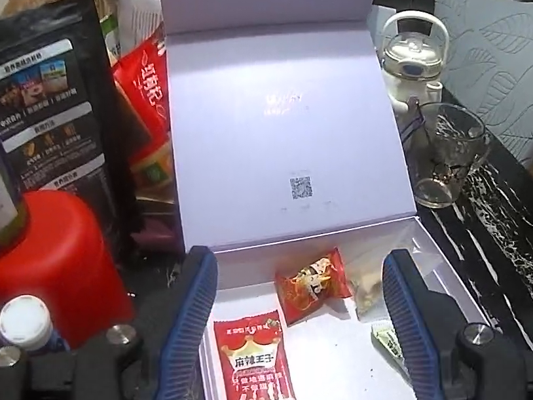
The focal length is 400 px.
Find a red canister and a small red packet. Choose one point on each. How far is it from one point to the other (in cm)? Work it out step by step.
Red canister: pixel (62, 263), depth ≈ 21.0 cm
Small red packet: pixel (321, 280), depth ≈ 34.1 cm
Offset across the image ≈ 17.1 cm
Depth offset = 34.1 − 21.0 = 13.1 cm
Straight-line distance = √(offset across the image² + depth offset²) = √(17.1² + 13.1²) = 21.5 cm
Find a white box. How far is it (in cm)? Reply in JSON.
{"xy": [277, 88], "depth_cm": 39.3}
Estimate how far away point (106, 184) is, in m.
0.330
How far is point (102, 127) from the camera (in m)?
0.314
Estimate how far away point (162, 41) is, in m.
0.485
